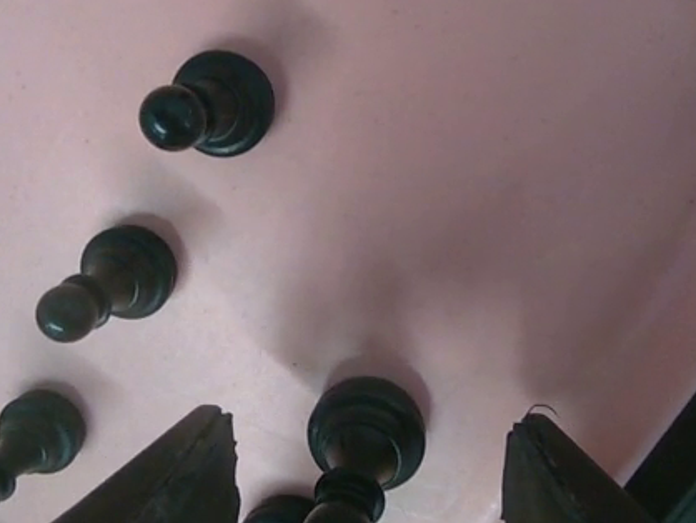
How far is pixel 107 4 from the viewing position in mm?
98

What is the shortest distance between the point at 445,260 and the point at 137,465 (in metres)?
0.052

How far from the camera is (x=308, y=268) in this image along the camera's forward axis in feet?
0.348

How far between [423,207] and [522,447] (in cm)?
3.7

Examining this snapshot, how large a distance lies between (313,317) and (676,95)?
0.064m

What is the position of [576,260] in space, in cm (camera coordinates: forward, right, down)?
(9.7, 3.4, 0.0)

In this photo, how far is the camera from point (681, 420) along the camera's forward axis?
3.58 inches

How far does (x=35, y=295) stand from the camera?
117 mm

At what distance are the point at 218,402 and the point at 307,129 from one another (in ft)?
0.169

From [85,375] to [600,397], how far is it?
89mm

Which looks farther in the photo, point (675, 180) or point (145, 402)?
point (145, 402)

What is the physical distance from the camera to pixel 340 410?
108 millimetres

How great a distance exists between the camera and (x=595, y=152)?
0.092 metres

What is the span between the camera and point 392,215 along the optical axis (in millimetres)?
100

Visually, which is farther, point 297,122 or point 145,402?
point 145,402

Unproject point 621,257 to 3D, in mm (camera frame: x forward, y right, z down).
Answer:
(96, 41, -1)

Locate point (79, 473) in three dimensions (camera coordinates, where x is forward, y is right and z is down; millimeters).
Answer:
(129, -51, 40)

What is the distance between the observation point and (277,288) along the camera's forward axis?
108 millimetres

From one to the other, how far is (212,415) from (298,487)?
4.2 cm

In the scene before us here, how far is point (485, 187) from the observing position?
96 mm
